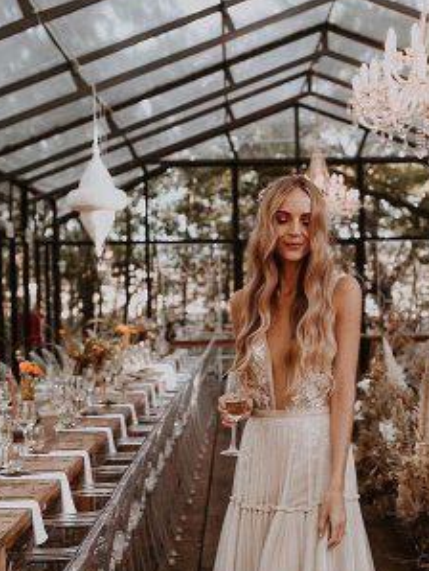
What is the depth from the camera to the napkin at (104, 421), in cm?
742.4
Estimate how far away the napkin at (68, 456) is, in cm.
556.2
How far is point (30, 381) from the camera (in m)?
6.250
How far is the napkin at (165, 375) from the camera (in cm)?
1132.8
